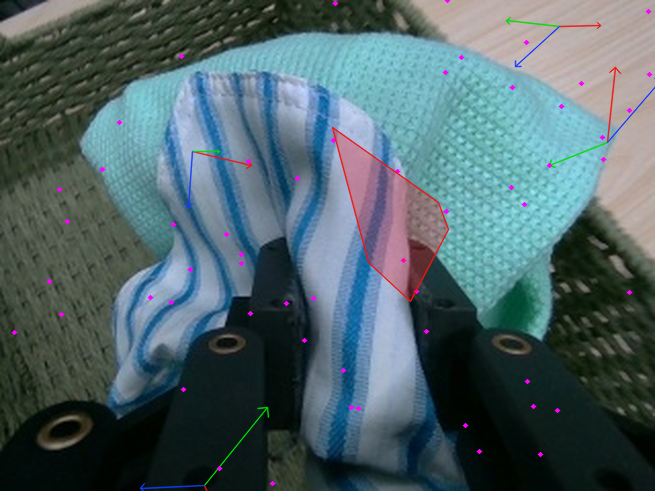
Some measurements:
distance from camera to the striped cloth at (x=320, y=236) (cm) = 8.4
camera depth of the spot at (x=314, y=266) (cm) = 8.3
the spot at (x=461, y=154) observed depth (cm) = 10.1
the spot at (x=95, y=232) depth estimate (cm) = 27.3
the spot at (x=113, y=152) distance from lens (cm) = 12.3
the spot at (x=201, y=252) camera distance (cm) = 11.4
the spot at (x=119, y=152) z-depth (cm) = 12.1
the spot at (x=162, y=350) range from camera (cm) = 10.3
